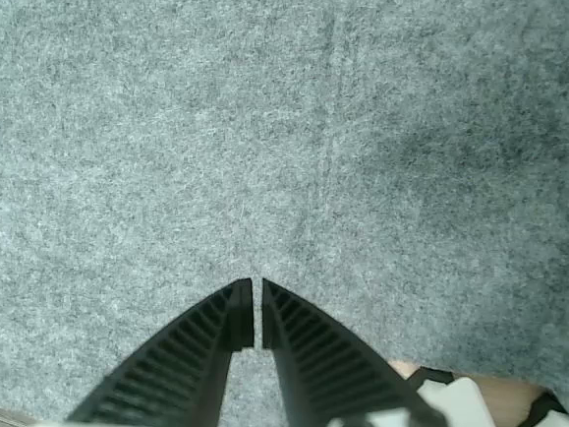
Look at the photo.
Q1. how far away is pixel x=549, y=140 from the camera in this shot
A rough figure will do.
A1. around 192 millimetres

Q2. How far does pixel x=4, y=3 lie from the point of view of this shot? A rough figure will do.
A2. around 235 millimetres

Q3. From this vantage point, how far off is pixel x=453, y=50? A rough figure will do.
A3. around 195 millimetres

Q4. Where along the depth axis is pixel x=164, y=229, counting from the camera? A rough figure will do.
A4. around 233 millimetres

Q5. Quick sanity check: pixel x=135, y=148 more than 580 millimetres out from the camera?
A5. nope

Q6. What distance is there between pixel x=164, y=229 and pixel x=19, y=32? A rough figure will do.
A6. around 131 millimetres

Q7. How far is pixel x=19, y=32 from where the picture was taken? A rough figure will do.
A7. around 236 millimetres

